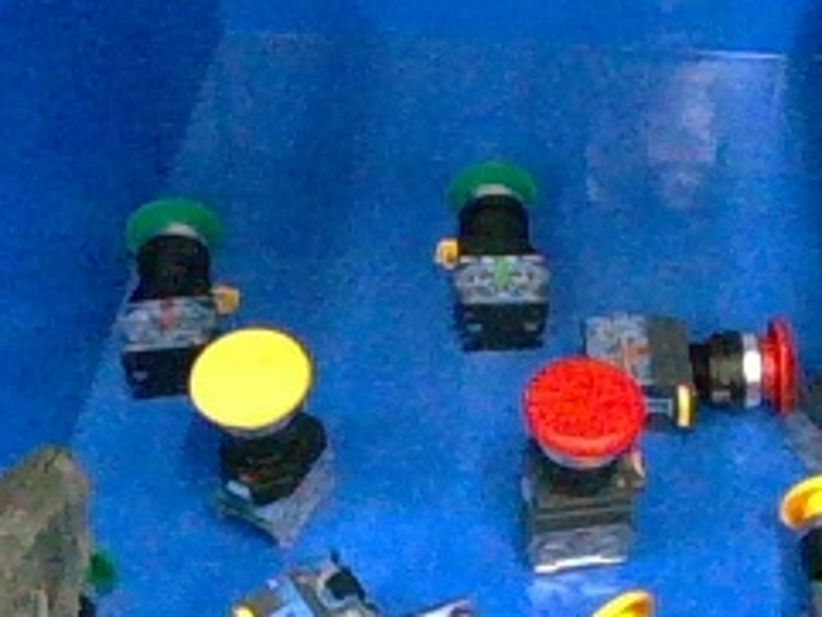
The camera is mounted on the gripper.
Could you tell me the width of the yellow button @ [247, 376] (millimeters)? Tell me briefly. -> 39 mm or so.
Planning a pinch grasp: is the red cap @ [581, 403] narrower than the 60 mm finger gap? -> yep
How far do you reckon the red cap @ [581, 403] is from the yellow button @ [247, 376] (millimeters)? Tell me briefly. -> Just about 111 mm.
